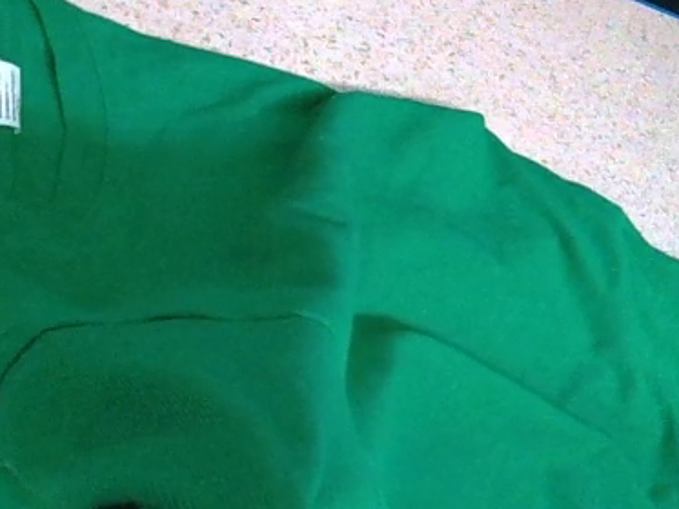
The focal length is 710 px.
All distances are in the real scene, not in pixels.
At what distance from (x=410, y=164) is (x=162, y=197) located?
0.497 feet

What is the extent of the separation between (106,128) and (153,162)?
2.8cm

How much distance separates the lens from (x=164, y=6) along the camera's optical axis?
1.287 ft

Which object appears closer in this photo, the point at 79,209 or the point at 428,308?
the point at 79,209

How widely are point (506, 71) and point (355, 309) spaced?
9.84 inches

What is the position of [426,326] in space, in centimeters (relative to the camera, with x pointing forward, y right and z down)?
(38.4, 4.5, 3.9)

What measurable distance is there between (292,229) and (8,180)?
130 mm

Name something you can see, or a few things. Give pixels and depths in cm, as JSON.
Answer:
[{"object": "t-shirt", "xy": [212, 491], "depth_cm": 7.9}]

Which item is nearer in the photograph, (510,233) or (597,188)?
(510,233)

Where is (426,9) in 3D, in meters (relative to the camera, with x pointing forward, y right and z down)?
(0.500, 0.057, -0.164)

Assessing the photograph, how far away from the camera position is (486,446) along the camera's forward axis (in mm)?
376

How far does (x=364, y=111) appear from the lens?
413 mm

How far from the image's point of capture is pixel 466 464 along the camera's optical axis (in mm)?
366

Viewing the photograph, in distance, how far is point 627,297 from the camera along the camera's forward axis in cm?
46.0

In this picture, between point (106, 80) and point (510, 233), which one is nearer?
point (106, 80)

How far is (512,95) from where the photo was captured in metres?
0.51

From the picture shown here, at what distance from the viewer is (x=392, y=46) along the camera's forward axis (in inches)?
18.53

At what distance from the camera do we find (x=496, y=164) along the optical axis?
457 mm
